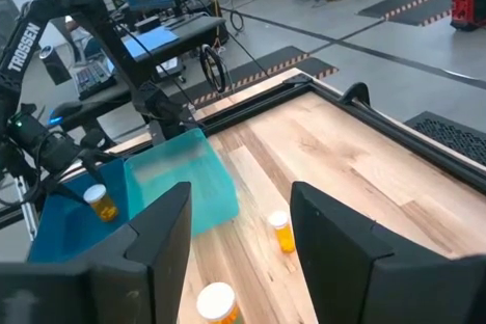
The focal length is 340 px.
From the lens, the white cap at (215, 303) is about 38.9 cm away.
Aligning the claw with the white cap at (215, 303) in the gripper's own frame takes 0.2 cm left and 25.6 cm down.
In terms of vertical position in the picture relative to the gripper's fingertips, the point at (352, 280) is further down.
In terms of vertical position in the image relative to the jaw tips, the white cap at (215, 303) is further down.
